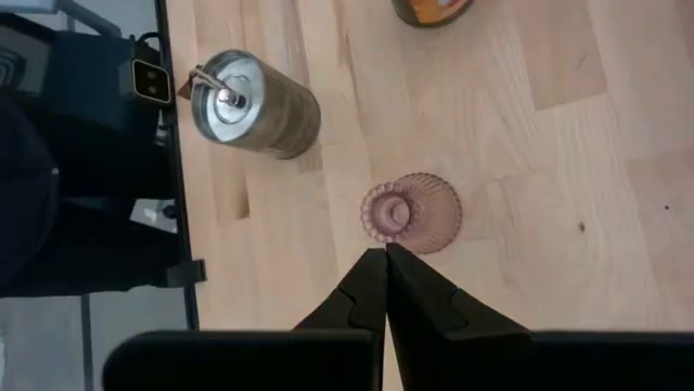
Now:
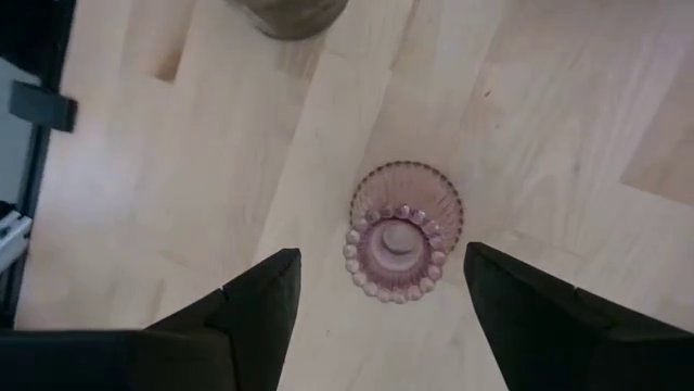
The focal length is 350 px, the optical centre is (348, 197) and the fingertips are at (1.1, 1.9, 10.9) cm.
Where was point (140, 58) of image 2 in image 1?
[227, 212]
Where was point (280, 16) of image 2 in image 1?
[287, 142]
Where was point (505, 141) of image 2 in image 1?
[450, 131]
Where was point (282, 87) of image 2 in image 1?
[309, 182]
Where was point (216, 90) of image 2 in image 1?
[274, 206]
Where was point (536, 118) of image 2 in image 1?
[459, 108]
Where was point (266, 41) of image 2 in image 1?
[288, 162]
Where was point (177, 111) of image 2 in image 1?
[258, 231]
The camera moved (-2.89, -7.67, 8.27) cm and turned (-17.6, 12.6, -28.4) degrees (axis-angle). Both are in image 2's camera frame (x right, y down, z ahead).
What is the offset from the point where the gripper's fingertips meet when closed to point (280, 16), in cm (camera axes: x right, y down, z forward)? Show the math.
Same point in image 1: (287, 142)
Lens distortion: small
Without the rotation = (287, 142) rotated by (17.6, -12.6, 28.4) degrees = (264, -29)
Parallax in y = -29 - 16 = -45 px
Pixels from centre = -29 - 197 = -226 px
Depth = (focal length · move down - pixels from centre · move ahead) / parallax = (350 · (-7.67) - (-226) · 8.27) / (-45) = (-2684.5 - (-1869.02)) / (-45) = -815.48 / (-45) = 18.1 cm
Right of the camera = (x - centre x) · depth / focal length = (280 - 348) · 18.1 / 350 = -3.5 cm
Down from the camera = (y - centre y) · depth / focal length = (16 - 197) · 18.1 / 350 = -9.4 cm
Offset = (right, down, depth) - fingertips = (-3.5, -9.4, 18.1) - (1.1, 1.9, 10.9) = (-4.6, -11.3, 7.2) cm
Would the fingertips close on that exact spot? no
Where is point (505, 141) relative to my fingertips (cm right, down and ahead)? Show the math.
Same point in image 1: (450, 131)
Lens distortion: small
Without the rotation = (450, 131) rotated by (17.6, -12.6, 28.4) degrees = (424, 62)
Parallax in x = 424 - 505 = -81 px
Pixels from centre = 424 - 348 = 76 px
Depth = (focal length · move right - pixels from centre · move ahead) / parallax = (350 · (-2.89) - 76 · 8.27) / (-81) = (-1011.5 - 628.52) / (-81) = -1640.02 / (-81) = 20.2 cm
Right of the camera = (x - centre x) · depth / focal length = (505 - 348) · 20.2 / 350 = 9.1 cm
Down from the camera = (y - centre y) · depth / focal length = (141 - 197) · 20.2 / 350 = -3.2 cm
Offset = (right, down, depth) - fingertips = (9.1, -3.2, 20.2) - (1.1, 1.9, 10.9) = (8.0, -5.1, 9.3) cm
Would the fingertips close on that exact spot? no
